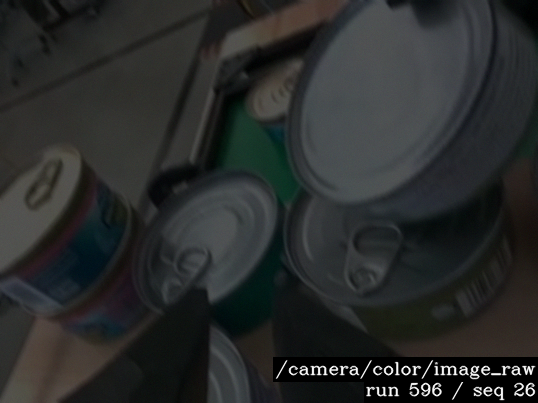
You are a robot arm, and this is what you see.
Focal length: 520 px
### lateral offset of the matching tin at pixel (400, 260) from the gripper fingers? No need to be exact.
0.06 meters right

